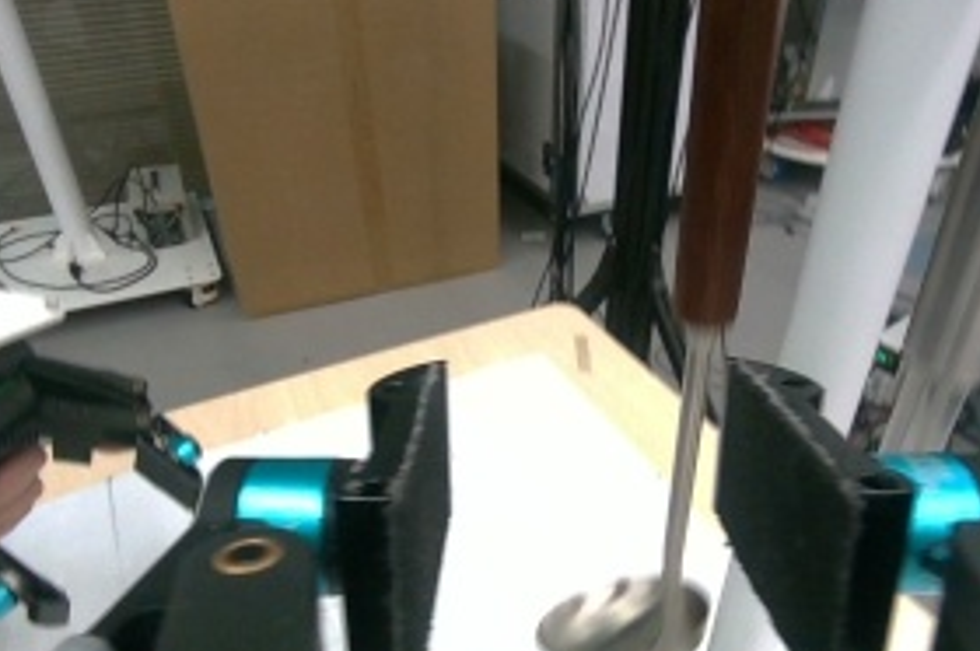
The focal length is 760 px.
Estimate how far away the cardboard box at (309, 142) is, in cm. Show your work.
Physical size ≈ 72.1 cm
Opposite edges: (204, 145), (494, 139)
Size in pixels = √((494 - 204)² + (145 - 139)²) = 290 px
Distance = focal length · physical size / size in pixels = 760 · 72.1 / 290 = 189.0 cm
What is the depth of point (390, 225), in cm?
203.1
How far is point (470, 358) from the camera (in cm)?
74.7
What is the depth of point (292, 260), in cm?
197.2
